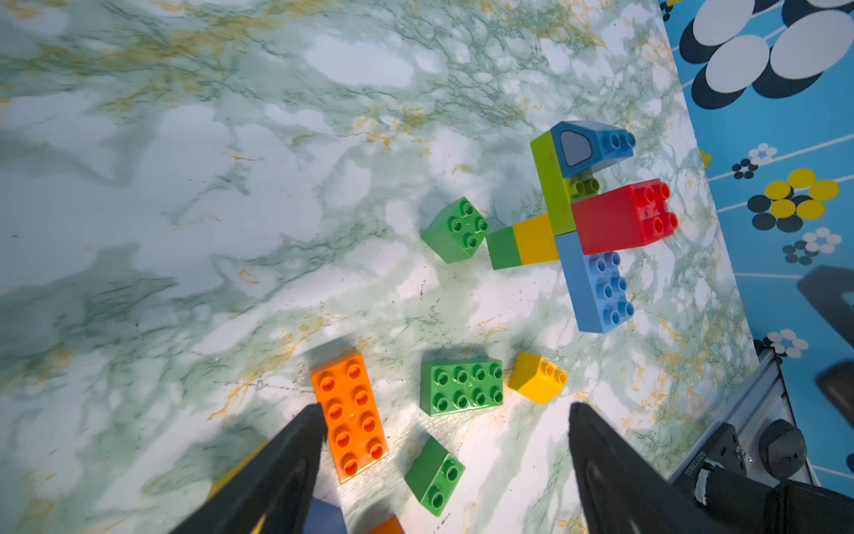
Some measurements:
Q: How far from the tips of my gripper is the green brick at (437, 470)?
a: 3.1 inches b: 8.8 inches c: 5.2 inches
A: c
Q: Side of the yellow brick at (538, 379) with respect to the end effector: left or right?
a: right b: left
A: a
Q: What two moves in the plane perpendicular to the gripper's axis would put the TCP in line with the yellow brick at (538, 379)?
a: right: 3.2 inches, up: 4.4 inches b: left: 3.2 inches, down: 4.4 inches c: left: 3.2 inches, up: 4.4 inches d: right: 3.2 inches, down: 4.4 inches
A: d
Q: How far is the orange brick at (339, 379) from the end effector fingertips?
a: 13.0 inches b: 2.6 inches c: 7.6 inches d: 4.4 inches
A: d
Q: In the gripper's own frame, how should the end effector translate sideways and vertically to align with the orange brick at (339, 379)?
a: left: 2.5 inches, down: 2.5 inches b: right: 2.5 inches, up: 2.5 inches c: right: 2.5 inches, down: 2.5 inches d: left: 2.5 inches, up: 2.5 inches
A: a
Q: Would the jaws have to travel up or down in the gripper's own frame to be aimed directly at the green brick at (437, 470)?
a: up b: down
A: b
